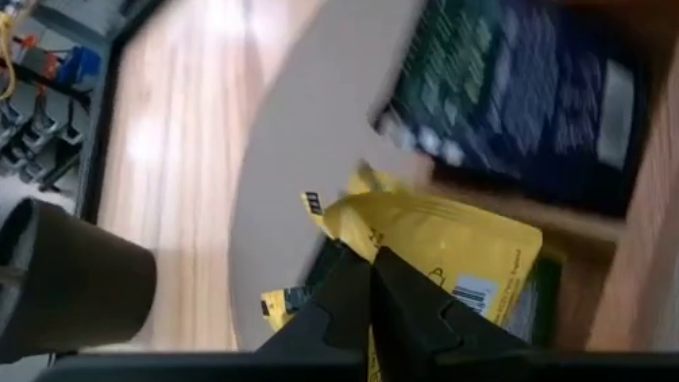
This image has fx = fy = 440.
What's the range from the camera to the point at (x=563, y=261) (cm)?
16.2 cm
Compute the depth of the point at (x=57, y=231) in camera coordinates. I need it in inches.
11.7 in
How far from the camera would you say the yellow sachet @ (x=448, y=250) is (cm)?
11.4 cm
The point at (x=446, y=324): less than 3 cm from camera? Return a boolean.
False
